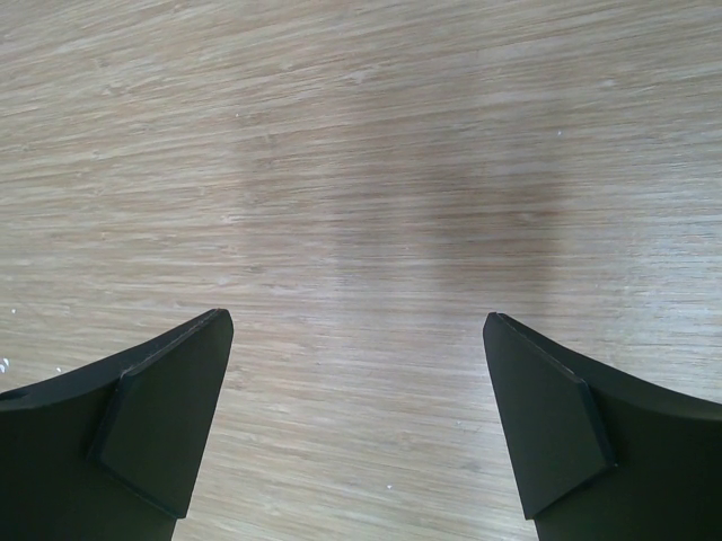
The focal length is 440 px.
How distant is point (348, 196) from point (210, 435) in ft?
0.61

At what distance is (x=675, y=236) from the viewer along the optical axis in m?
0.17

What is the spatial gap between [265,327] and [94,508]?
0.573 feet

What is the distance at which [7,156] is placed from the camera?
30.6 cm

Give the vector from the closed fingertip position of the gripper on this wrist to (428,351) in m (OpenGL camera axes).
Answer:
(0.035, -0.022, -0.067)

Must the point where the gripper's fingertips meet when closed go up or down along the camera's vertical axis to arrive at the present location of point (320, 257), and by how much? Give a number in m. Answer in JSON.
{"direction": "up", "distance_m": 0.024}

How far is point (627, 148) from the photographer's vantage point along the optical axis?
0.17 meters

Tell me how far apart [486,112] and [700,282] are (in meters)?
0.11

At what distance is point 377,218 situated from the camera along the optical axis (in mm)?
212

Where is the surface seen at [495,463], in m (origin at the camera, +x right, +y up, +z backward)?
(0.065, -0.095, -0.215)

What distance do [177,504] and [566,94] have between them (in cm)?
19.0

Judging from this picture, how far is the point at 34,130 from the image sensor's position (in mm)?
290

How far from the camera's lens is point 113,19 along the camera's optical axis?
24.8 cm

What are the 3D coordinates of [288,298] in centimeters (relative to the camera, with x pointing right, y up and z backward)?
(-4.1, -1.5, -24.1)

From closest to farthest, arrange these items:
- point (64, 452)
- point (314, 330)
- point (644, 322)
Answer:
1. point (64, 452)
2. point (644, 322)
3. point (314, 330)

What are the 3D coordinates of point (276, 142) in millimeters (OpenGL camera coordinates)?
(-44, 65, -224)

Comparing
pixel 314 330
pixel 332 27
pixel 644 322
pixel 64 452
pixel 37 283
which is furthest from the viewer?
pixel 37 283

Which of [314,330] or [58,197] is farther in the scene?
[58,197]

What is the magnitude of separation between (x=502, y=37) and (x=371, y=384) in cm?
17.2

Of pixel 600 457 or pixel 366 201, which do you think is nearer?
pixel 600 457

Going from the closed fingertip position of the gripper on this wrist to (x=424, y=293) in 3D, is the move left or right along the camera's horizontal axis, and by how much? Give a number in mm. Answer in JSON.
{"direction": "right", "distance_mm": 32}

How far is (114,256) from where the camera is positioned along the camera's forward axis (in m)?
0.29

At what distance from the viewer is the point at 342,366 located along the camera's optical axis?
23.7cm

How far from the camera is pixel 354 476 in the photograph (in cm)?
25.0

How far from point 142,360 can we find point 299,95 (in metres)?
0.16

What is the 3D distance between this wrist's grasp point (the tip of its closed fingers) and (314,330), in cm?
9.4
